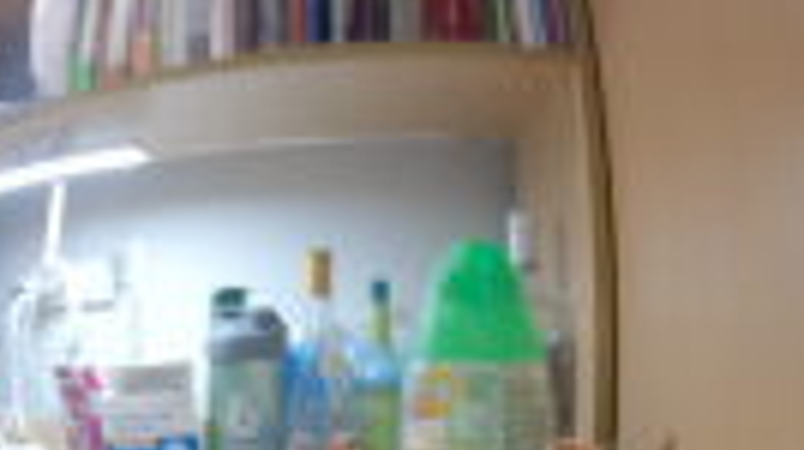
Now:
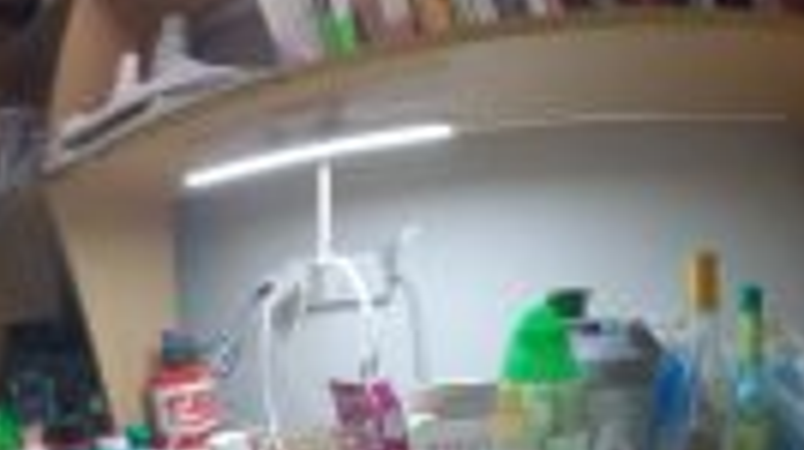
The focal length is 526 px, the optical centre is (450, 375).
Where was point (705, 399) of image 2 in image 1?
[317, 372]
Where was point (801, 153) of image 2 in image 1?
[489, 170]
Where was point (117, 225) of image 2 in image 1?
out of view
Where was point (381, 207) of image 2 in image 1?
[114, 219]
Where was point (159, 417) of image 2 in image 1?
out of view
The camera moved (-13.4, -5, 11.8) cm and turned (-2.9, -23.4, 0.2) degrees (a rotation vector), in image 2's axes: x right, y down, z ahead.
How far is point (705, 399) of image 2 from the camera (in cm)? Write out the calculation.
Match in image 1: (317, 372)
Lens distortion: too large to triangulate
Depth by eye ≈ 41.0 cm
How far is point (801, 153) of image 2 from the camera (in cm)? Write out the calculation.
Match in image 1: (489, 170)
Lens distortion: too large to triangulate
Depth by eye ≈ 58.1 cm
